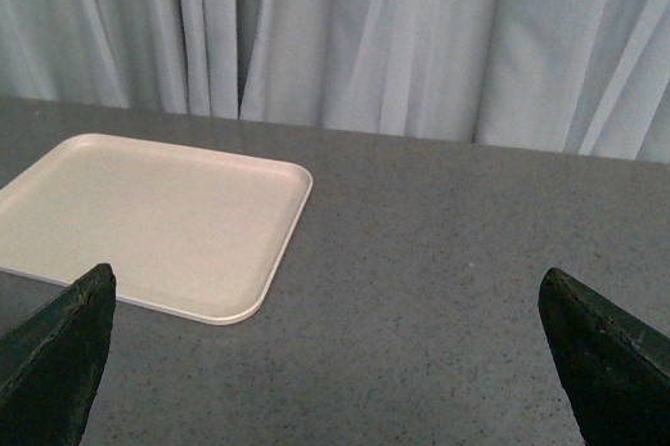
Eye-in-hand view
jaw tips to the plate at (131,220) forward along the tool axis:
33.5 cm.
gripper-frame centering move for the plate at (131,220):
16.2 cm to the left, 23.0 cm down.
